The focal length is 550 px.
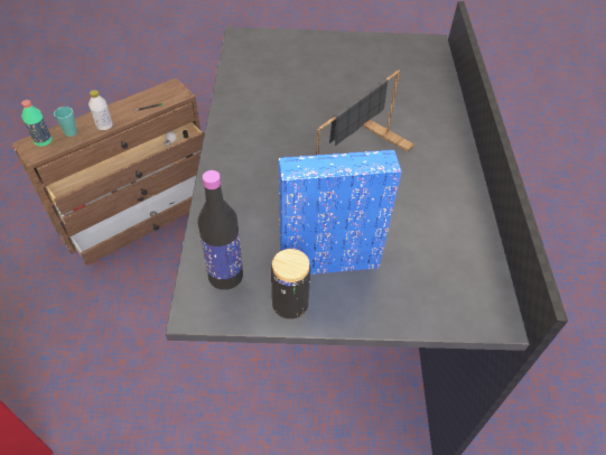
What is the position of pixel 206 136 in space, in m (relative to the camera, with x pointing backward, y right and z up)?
(-1.479, -0.260, 0.246)

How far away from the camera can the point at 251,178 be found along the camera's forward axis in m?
1.38

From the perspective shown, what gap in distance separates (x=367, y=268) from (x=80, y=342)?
54.95 inches

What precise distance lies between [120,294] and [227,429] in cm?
74.4

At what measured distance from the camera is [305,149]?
145.5cm

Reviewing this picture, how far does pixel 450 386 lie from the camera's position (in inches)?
65.88

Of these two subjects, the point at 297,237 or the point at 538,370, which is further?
the point at 538,370

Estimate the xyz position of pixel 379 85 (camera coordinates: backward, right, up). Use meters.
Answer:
(-1.295, 0.180, 0.334)

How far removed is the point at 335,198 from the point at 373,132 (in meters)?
0.55

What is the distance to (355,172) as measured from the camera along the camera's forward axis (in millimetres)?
979

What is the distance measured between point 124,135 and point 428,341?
1534mm

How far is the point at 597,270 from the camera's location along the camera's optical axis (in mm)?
2393

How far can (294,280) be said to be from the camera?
1.01 meters

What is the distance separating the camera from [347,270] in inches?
47.34

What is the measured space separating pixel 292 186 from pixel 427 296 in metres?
0.41

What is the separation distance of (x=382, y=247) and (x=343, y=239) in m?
0.10

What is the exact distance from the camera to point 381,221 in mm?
1085

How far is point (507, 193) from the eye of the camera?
1275 mm

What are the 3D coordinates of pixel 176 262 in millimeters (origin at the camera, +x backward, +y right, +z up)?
(-2360, -548, -153)
